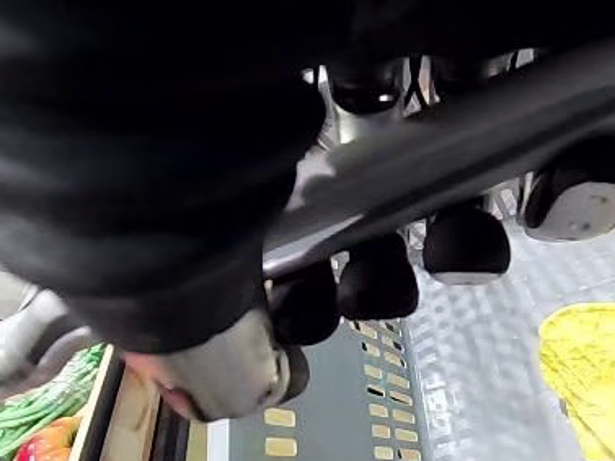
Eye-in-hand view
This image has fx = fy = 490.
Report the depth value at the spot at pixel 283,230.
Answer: 9.4 cm.
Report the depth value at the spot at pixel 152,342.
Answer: 7.5 cm.
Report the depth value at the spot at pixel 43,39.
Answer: 4.5 cm.
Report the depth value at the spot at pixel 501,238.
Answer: 11.0 cm.
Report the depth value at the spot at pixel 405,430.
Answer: 31.5 cm.
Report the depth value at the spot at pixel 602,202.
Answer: 8.2 cm.
